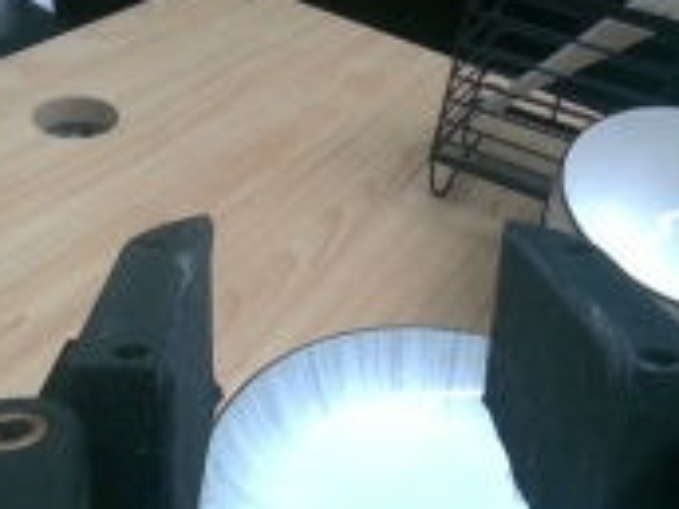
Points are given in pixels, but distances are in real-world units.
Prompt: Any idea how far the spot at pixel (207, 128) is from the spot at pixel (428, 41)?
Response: approx 111.1 cm

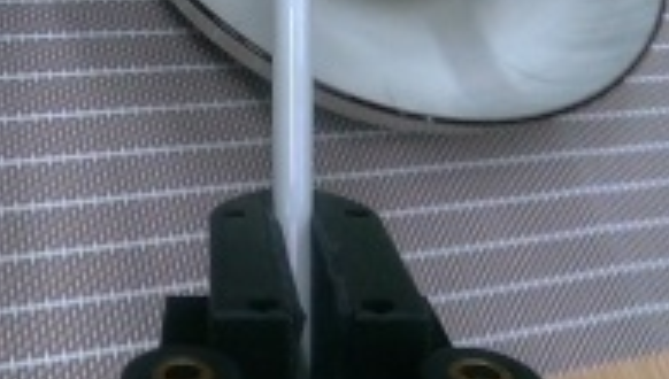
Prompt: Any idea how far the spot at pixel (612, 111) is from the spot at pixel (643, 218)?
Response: approx 3.8 cm

